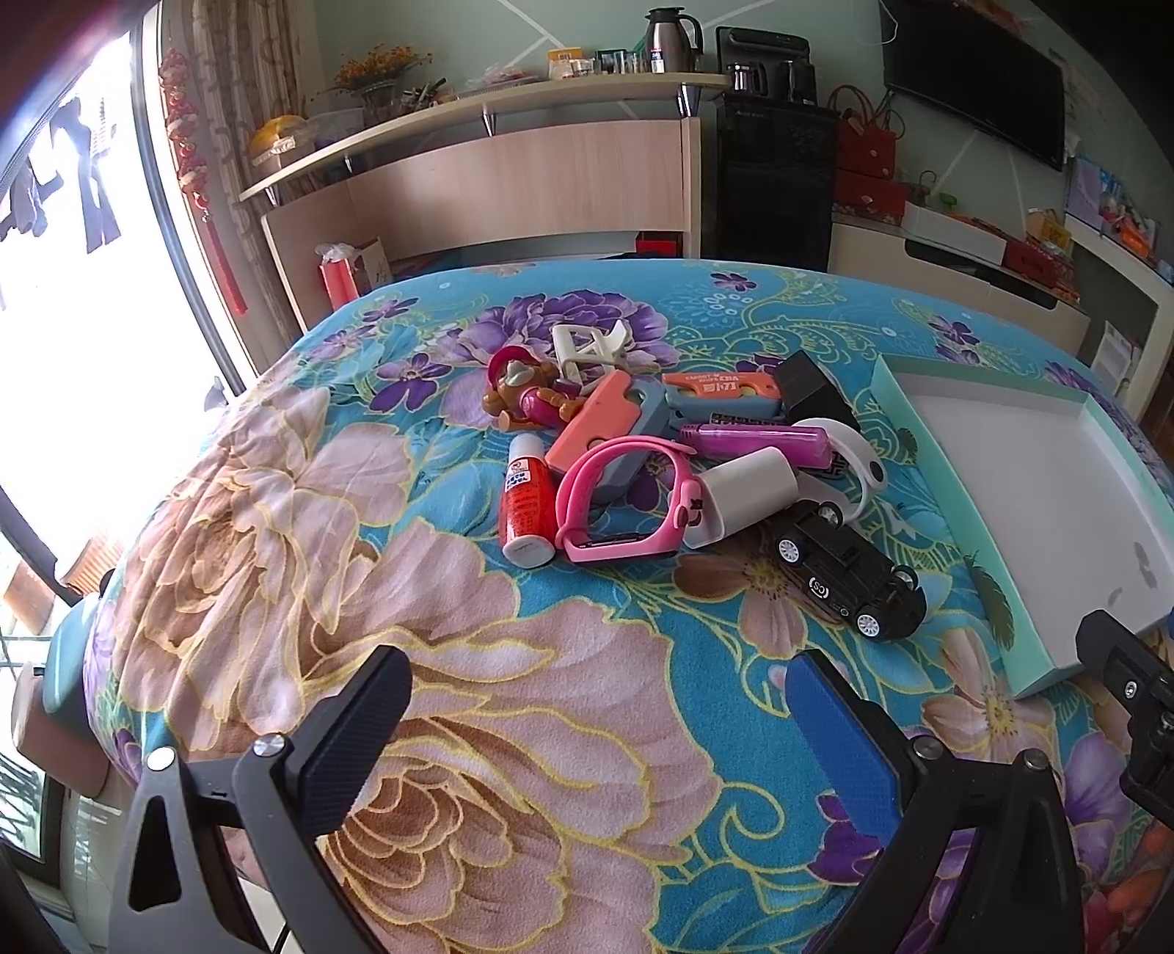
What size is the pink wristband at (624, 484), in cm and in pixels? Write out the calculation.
Actual span ≈ 4.9 cm
Endpoints: (621, 436), (631, 557)
Span in pixels = √((631 - 621)² + (557 - 436)²) = 121 px
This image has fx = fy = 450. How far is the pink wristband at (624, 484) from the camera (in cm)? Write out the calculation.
Depth = focal length × actual span / span in pixels = 450 × 4.9 / 121 = 18.2 cm
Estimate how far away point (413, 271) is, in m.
1.326
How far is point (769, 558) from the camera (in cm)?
18.9
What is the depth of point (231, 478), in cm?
24.7
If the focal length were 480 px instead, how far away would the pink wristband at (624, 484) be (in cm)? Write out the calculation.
Depth = focal length × actual span / span in pixels = 480 × 4.9 / 121 = 19.4 cm
